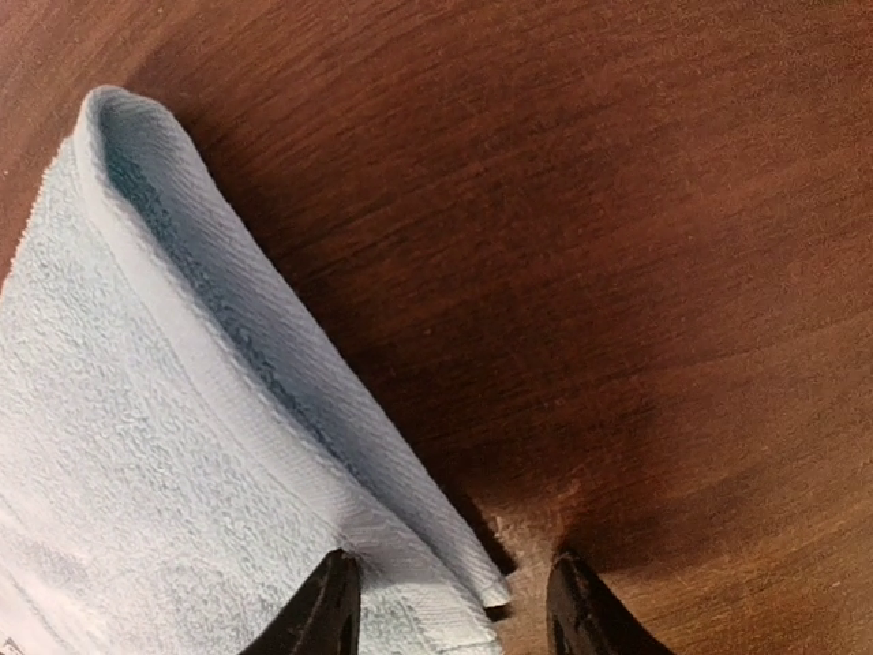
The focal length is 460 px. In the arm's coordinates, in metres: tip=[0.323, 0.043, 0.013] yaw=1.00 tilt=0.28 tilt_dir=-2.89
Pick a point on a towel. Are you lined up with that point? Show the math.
Towel: at (195, 446)
Going straight down, the gripper lands at: (450, 572)
Offset right in the picture ≈ -0.057 m
Offset up in the picture ≈ 0.028 m
Picture right, in the arm's axes = (cos(yaw), sin(yaw)) = (cos(1.00), sin(1.00)) = (0.540, 0.841)
Picture up, in the arm's axes = (-sin(yaw), cos(yaw)) = (-0.841, 0.540)
Move = offset right × picture right + offset up × picture up = -0.057 × (0.540, 0.841) + 0.028 × (-0.841, 0.540) = (-0.054, -0.033) m
Target = tip + move = (0.323, 0.043) + (-0.054, -0.033) = (0.269, 0.010) m
Length of the move = √((-0.054)² + (-0.033)²) = 0.063 m
Lined up (within 0.02 m)? 0.063 ≥ 0.02, so no
